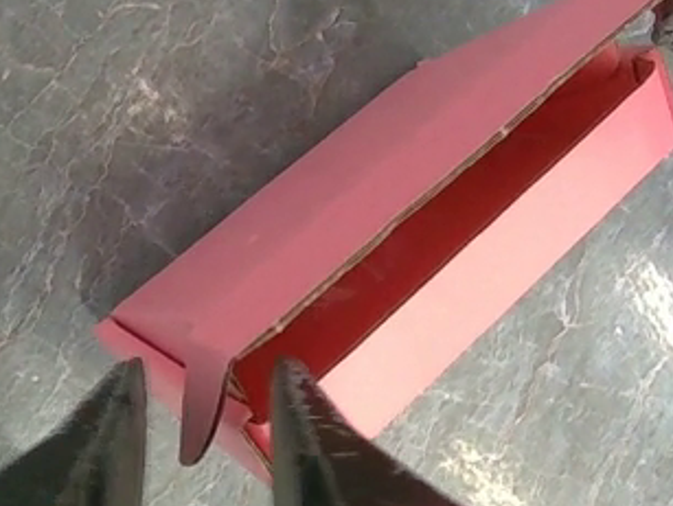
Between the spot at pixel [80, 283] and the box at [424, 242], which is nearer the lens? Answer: The box at [424, 242], I think.
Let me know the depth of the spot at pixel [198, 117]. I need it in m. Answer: About 0.239 m from the camera.
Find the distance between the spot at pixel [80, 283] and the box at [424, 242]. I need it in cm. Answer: I get 10.4 cm.
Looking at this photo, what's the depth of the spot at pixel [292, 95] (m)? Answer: I'd say 0.251 m.
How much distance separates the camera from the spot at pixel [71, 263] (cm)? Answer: Maybe 22.8 cm.
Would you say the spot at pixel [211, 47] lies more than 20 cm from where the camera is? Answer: Yes
